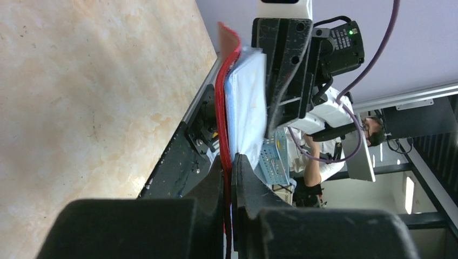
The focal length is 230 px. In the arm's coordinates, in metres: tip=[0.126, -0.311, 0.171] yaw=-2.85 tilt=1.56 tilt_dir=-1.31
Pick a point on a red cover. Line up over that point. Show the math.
Red cover: pixel (224, 33)
Spot straight below the gripper: (63, 196)
Gap right in the picture ≈ -0.043 m (as if seen from straight overhead; perspective puts the point's pixel right of the landing spot)
Gap up in the picture ≈ 0.073 m
Picture right, in the arm's axes = (cos(yaw), sin(yaw)) = (cos(-2.85), sin(-2.85)) = (-0.958, -0.287)
Picture up, in the arm's axes = (-sin(yaw), cos(yaw)) = (0.287, -0.958)
Move = gap right × picture right + gap up × picture up = -0.043 × (-0.958, -0.287) + 0.073 × (0.287, -0.958) = (0.062, -0.058) m
Target = tip + move = (0.126, -0.311) + (0.062, -0.058) = (0.188, -0.369) m
Length of the move = √(0.062² + (-0.058)²) = 0.085 m
Lined up before moving (within 0.02 m)? 0.085 ≥ 0.02, so no
